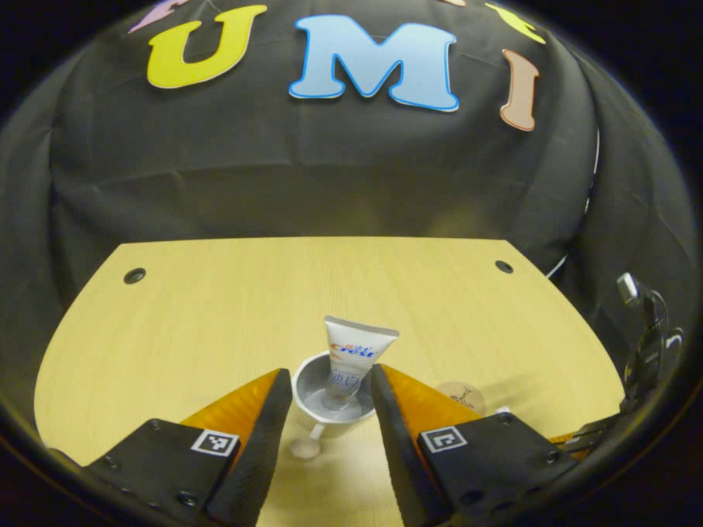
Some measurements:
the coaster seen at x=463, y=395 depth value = 0.28m
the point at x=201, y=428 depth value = 0.07m
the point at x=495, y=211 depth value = 0.65m
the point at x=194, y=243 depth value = 0.53m
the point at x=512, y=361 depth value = 0.33m
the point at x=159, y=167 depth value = 0.42m
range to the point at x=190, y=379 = 0.24m
